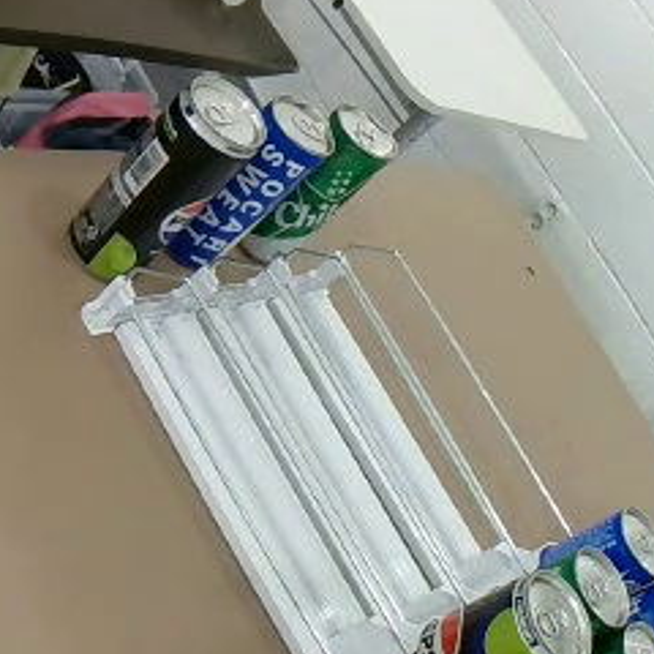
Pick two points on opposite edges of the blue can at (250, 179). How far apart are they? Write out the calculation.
True span ~ 13.3 cm
Edges: (175, 260), (317, 109)
Span in the image = sqrt((317 - 175)**2 + (260 - 109)**2) = 207 px
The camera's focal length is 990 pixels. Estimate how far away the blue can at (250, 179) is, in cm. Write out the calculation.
Depth = focal length * true span / span in the image = 990 * 13.3 / 207 = 63.6 cm
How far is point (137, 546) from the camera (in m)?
0.520
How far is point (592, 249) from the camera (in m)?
2.071
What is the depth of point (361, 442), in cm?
69.3
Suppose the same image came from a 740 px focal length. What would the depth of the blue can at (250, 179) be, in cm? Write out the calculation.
Depth = focal length * true span / span in the image = 740 * 13.3 / 207 = 47.5 cm
